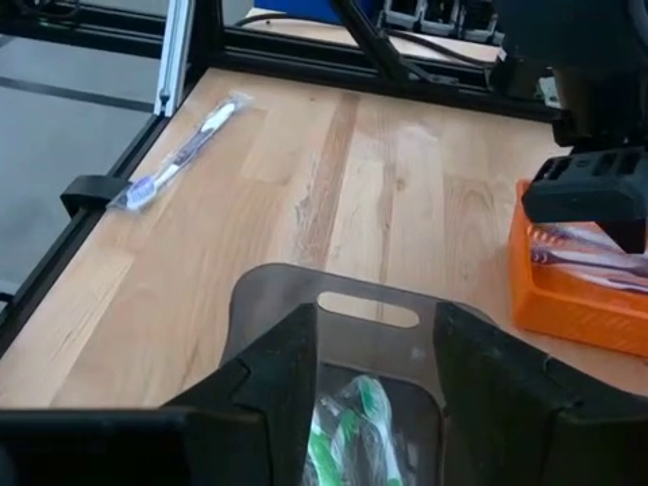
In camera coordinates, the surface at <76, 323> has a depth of 289 mm.
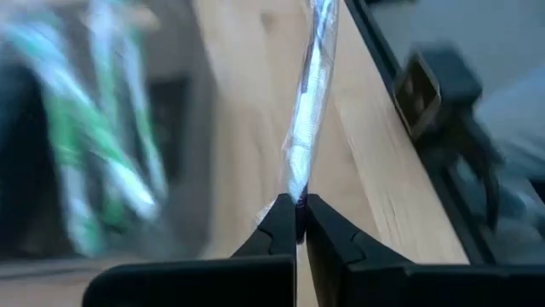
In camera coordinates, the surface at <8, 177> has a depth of 193 mm.
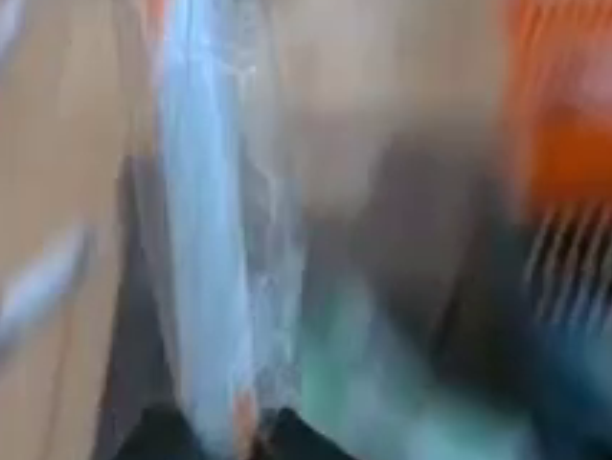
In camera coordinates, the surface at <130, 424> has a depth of 355 mm.
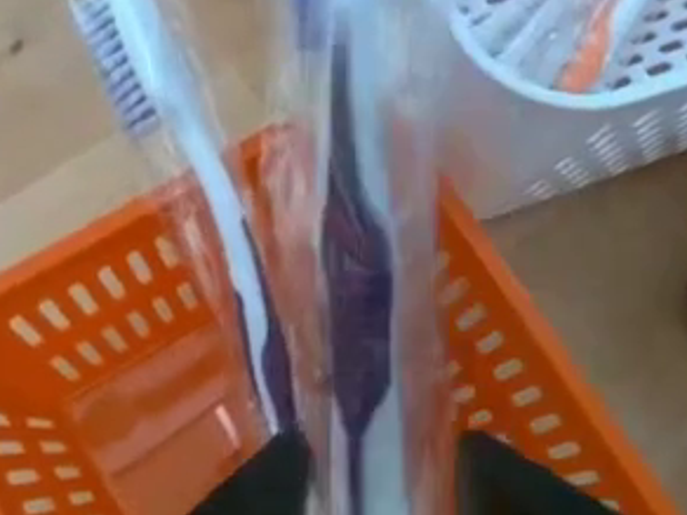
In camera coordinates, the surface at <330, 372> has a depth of 129 mm.
